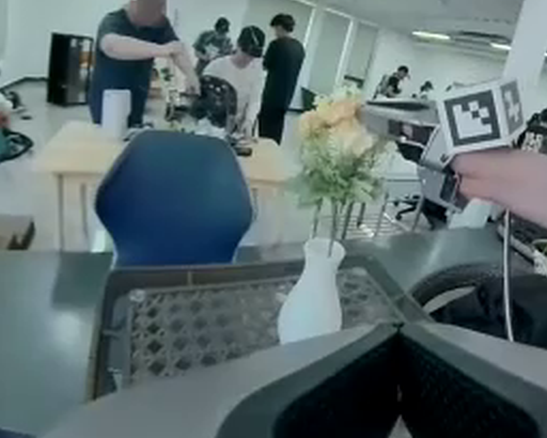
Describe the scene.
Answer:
A white vase holding peach-coloured flowers with green stems stands in a dark, perforated tray on a table. Behind it are a blue chair and a light wooden table, with several people gathered around in a bright room. On the right, an arm reaches in with a device that has a black-and-white square marker on it.
Not the pixel distance, the real one: how far is the point at (x=259, y=197) from the vase at (x=313, y=293)?
Answer:
Roughly 142 cm
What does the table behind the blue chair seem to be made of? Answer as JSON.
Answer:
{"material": "wood"}
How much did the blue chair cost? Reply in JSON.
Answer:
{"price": null, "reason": "can't tell from the photo"}
Looking at this photo, would you say the point at (x=268, y=206) is nearer to the camera than the vase at (x=313, y=293)? Yes or no?
Answer:
No
